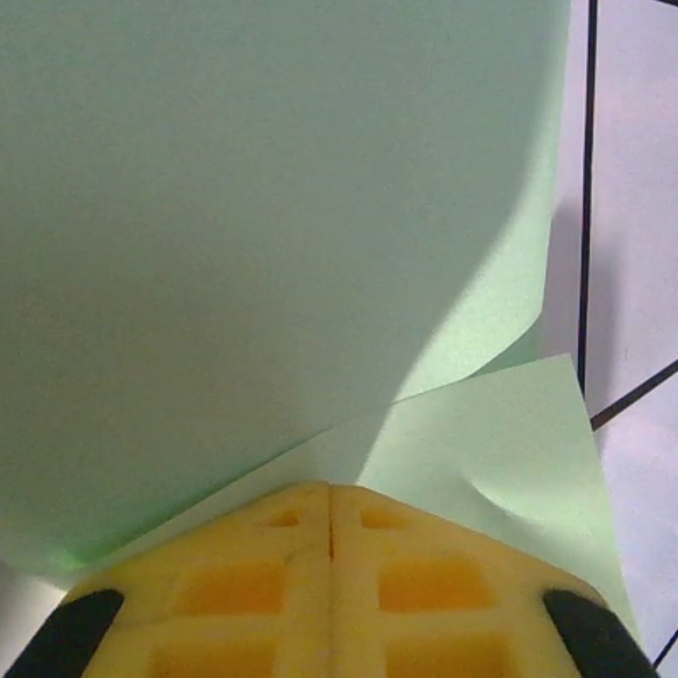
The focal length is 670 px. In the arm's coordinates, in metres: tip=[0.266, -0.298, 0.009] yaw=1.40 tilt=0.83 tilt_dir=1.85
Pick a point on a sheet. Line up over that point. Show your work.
Sheet: at (231, 168)
Going straight down, the gripper lands at: (310, 513)
Offset right in the picture: about -0.013 m
Offset up in the picture: about 0.048 m
Picture right, in the arm's axes = (cos(yaw), sin(yaw)) = (cos(1.40), sin(1.40)) = (0.170, 0.985)
Picture up, in the arm's axes = (-sin(yaw), cos(yaw)) = (-0.985, 0.170)
Move = offset right * picture right + offset up * picture up = -0.013 * (0.170, 0.985) + 0.048 * (-0.985, 0.170) = (-0.049, -0.005) m
Goal = tip + move = (0.266, -0.298) + (-0.049, -0.005) = (0.217, -0.303) m
Distance to move = sqrt((-0.049)^2 + (-0.005)^2) = 0.049 m
Lined up to begin with (within 0.02 m)? 0.049 >= 0.02, so no
